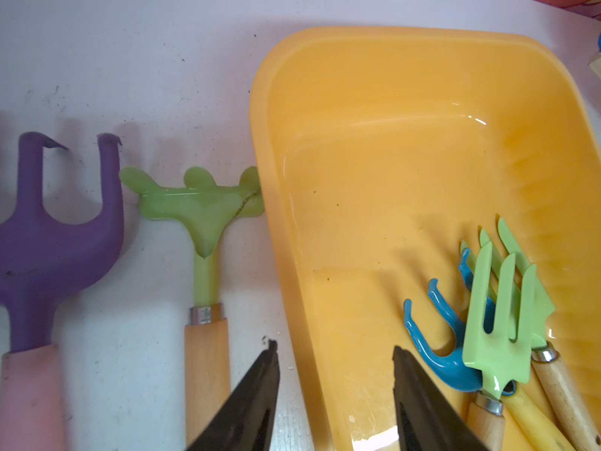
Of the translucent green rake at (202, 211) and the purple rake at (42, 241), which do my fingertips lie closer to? the translucent green rake
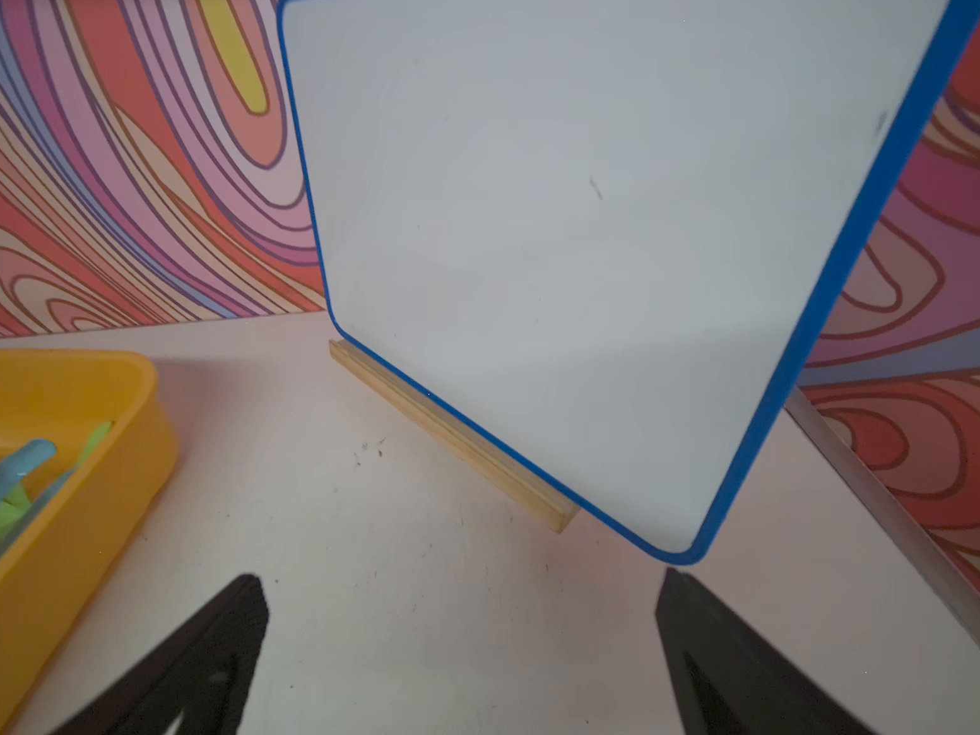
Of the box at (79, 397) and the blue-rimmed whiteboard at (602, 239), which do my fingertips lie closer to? the blue-rimmed whiteboard
